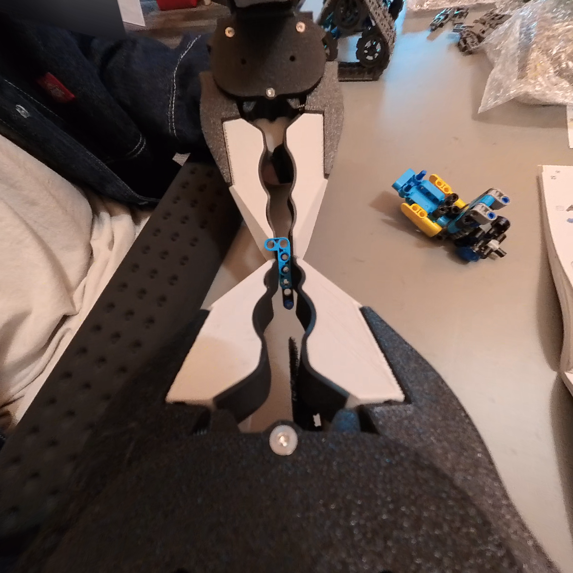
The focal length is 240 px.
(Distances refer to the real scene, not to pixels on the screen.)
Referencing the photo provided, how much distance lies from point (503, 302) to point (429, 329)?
5.9cm

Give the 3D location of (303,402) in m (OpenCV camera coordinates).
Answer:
(0.013, 0.088, 0.182)

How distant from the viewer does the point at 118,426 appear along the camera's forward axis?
58 millimetres

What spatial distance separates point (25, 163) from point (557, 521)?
49.4 centimetres

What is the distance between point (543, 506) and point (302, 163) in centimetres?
24.9

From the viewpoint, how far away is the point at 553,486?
5.58 inches

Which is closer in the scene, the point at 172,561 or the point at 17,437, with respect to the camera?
the point at 172,561

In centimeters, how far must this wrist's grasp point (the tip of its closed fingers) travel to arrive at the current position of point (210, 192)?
15.7

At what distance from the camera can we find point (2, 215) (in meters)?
0.216

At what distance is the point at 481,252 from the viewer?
19.0 cm

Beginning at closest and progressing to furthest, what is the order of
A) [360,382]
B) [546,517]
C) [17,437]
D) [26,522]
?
[360,382]
[546,517]
[26,522]
[17,437]

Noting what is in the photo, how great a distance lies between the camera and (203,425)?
0.060 metres

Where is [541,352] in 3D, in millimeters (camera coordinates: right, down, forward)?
(178, 46, 168)

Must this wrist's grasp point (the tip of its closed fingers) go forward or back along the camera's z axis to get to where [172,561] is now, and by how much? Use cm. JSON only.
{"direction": "back", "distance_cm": 11.5}

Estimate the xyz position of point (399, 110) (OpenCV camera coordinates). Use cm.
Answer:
(13.3, -20.6, 28.1)

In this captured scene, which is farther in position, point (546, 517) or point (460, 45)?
point (460, 45)

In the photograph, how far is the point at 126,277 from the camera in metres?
0.232

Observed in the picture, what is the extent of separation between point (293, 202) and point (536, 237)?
0.678ft

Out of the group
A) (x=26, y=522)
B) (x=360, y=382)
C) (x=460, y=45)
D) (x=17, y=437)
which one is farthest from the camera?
(x=460, y=45)

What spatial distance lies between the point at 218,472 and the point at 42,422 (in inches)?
9.54

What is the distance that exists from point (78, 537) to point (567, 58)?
1.343ft

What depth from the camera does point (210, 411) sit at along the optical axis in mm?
62

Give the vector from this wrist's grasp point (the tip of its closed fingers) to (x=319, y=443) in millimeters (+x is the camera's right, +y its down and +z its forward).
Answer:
(8, 48, -101)

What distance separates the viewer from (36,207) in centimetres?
24.8

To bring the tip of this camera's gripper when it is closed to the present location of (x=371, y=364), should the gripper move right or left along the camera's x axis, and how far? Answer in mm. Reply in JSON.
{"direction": "right", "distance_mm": 27}

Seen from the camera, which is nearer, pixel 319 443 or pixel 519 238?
pixel 319 443

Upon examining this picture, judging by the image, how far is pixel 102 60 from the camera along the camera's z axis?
27.6 cm
